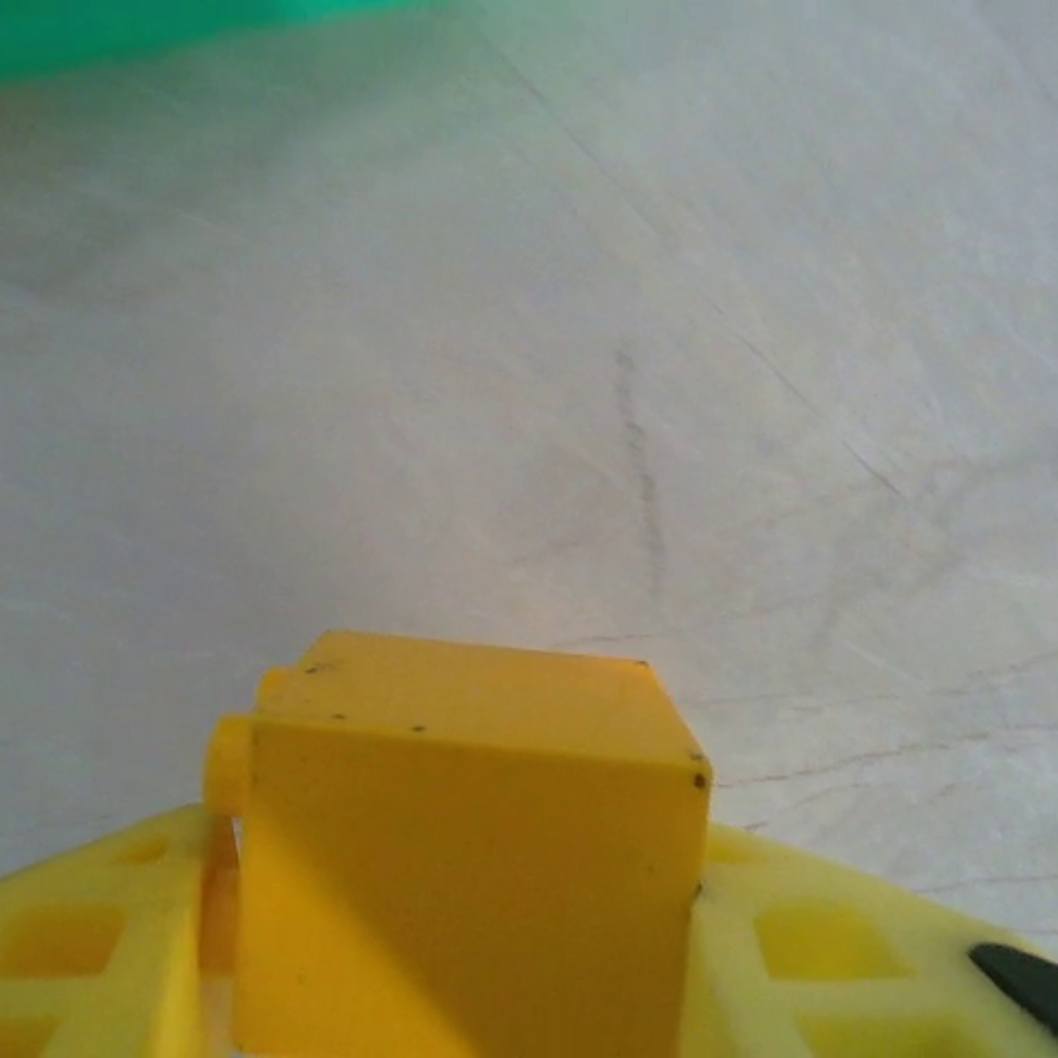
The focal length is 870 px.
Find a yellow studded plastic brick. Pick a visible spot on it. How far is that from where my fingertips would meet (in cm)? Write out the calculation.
Where the fingertips would meet: pixel (431, 858), depth ≈ 9.3 cm
Yellow studded plastic brick: pixel (474, 821), depth ≈ 6.6 cm
Ahead = object depth − fingertip depth = 6.6 − 9.3 = -2.7 cm
Right of the fingertips ≈ 0.3 cm
Down from the fingertips ≈ -1.3 cm
Total distance = √(ahead² + right² + down²) = √((-2.7)² + 0.3² + (-1.3)²) = 3.0 cm
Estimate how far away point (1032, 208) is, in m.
0.132
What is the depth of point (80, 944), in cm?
6.8
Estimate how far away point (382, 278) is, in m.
0.149
